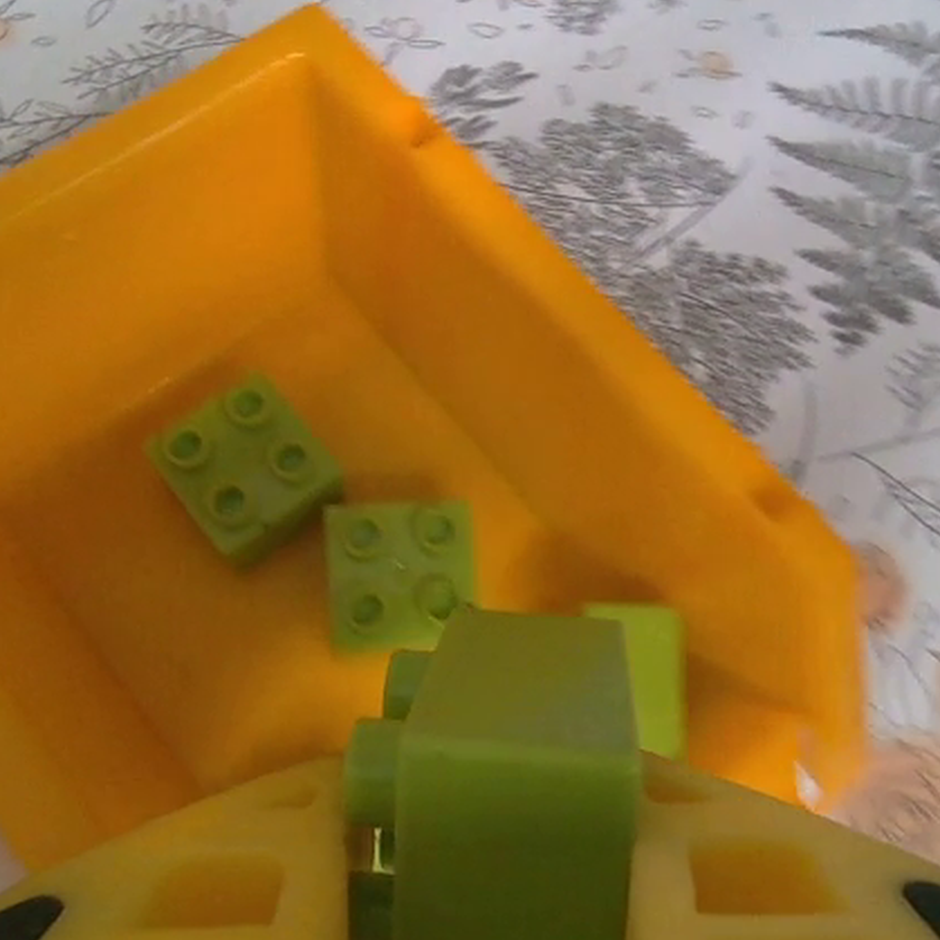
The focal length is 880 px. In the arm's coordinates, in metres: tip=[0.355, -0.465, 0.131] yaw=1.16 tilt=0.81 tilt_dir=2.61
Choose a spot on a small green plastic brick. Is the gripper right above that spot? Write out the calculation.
Small green plastic brick: pixel (512, 813)
Going straight down, the gripper lands at: (479, 794)
Gap right in the image ~ -0.001 m
Gap up in the image ~ -0.001 m
Image right, in the arm's axes = (cos(yaw), sin(yaw)) = (cos(1.16), sin(1.16)) = (0.399, 0.917)
Image up, in the arm's axes = (-sin(yaw), cos(yaw)) = (-0.917, 0.399)
Move = gap right * image right + gap up * image up = -0.001 * (0.399, 0.917) + (-0.001) * (-0.917, 0.399) = (0.001, -0.001) m
Goal = tip + move = (0.355, -0.465) + (0.001, -0.001) = (0.356, -0.466) m
Distance to move = sqrt(0.001**2 + (-0.001)**2) = 0.001 m
Lined up (within 0.02 m)? 0.001 < 0.02, so yes
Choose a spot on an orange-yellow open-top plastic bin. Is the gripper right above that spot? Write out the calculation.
Orange-yellow open-top plastic bin: pixel (478, 315)
Going straight down, the gripper lands at: (479, 794)
Gap right in the image ~ 0.008 m
Gap up in the image ~ 0.087 m
Image right, in the arm's axes = (cos(yaw), sin(yaw)) = (cos(1.16), sin(1.16)) = (0.399, 0.917)
Image up, in the arm's axes = (-sin(yaw), cos(yaw)) = (-0.917, 0.399)
Move = gap right * image right + gap up * image up = 0.008 * (0.399, 0.917) + 0.087 * (-0.917, 0.399) = (-0.077, 0.042) m
Goal = tip + move = (0.355, -0.465) + (-0.077, 0.042) = (0.278, -0.423) m
Distance to move = sqrt((-0.077)**2 + 0.042**2) = 0.088 m
Lined up (within 0.02 m)? 0.088 >= 0.02, so no
